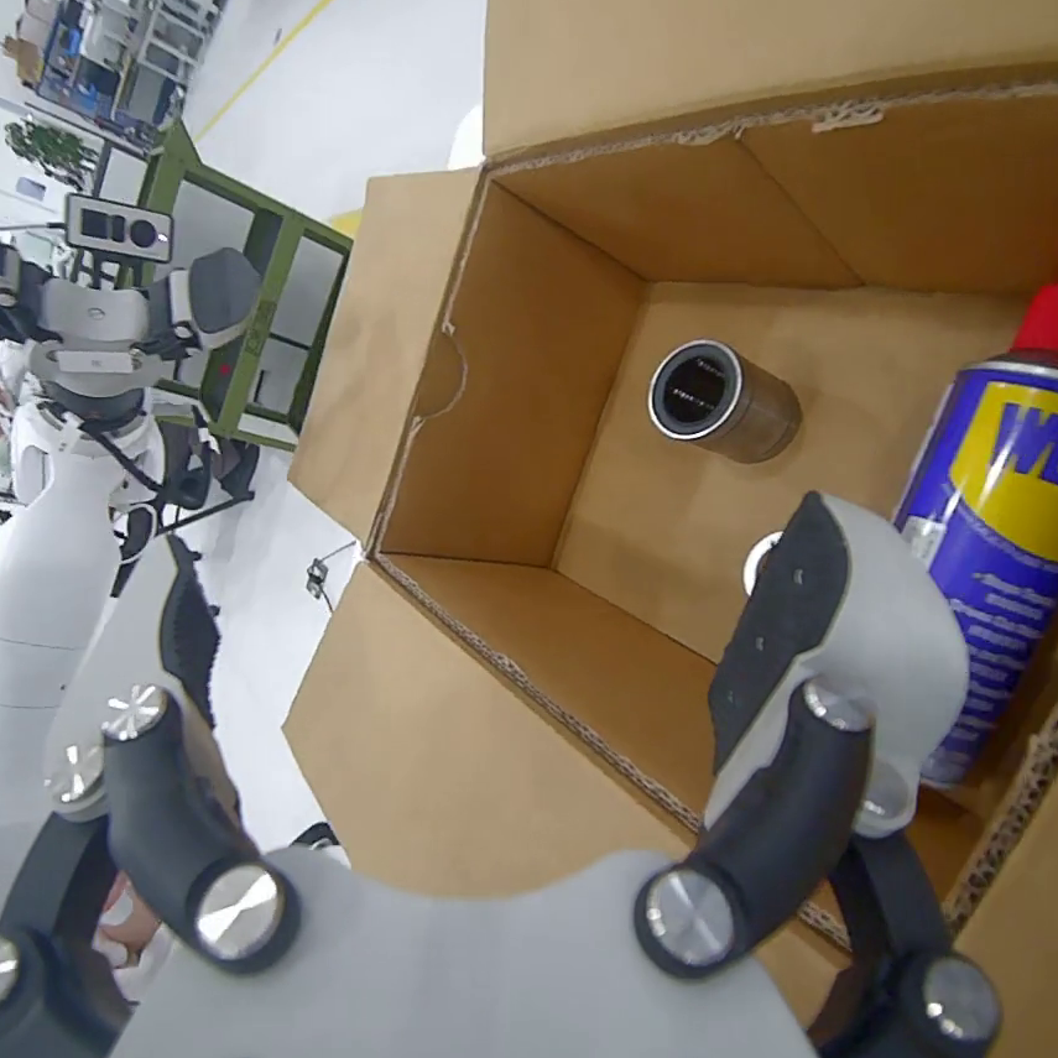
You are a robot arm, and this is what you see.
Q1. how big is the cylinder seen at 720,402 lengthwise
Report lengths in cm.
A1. Approx. 8.6 cm.

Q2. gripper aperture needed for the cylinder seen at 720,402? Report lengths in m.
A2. Approx. 0.047 m.

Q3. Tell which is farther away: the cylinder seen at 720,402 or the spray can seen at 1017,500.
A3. The cylinder.

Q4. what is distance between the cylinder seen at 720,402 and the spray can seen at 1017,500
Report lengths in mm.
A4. Approx. 125 mm.

